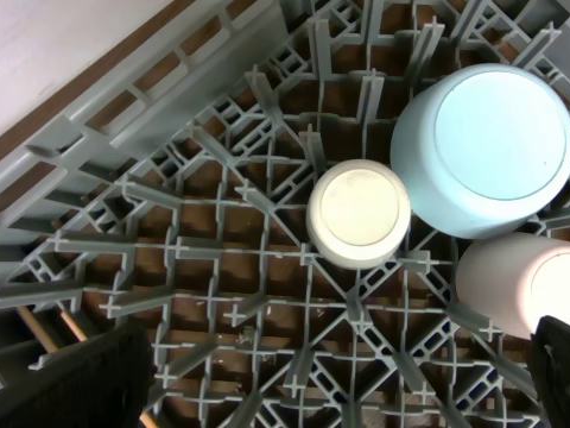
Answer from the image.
If the gripper stays perfectly still, does the white cup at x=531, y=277 have to move to the right to line up with it? Yes or no? no
Should the gripper move up or down in the image if it needs to get away from the small pale blue bowl at x=483, y=132? down
is the claw on the right of the small pale blue bowl at x=483, y=132? Yes or no? no
